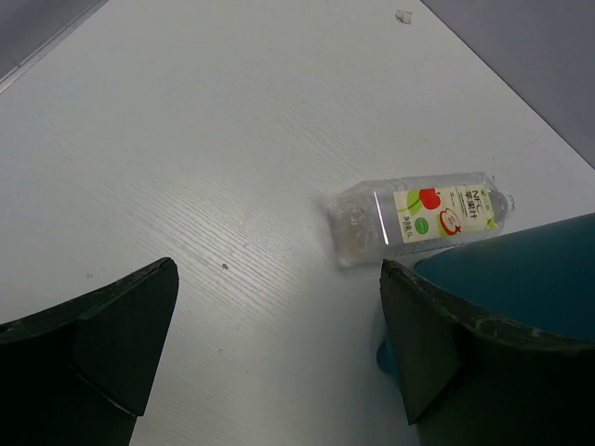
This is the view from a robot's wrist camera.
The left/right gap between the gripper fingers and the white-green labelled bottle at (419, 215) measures 13.0 cm to the right.
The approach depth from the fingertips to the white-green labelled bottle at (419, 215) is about 15.3 cm.
